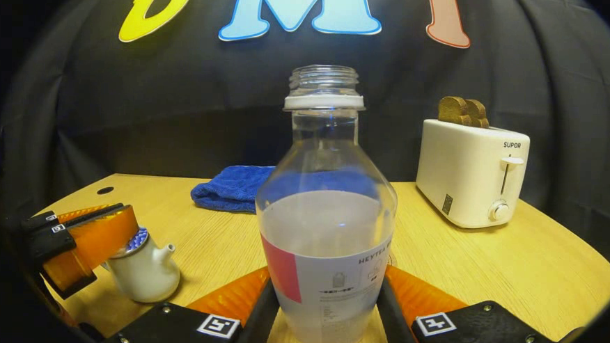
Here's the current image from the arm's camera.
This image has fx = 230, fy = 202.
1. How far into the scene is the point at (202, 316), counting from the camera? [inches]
2.6
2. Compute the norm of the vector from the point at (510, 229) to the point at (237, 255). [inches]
14.6
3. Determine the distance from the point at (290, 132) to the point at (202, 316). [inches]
15.7
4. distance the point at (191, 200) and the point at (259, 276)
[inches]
13.0
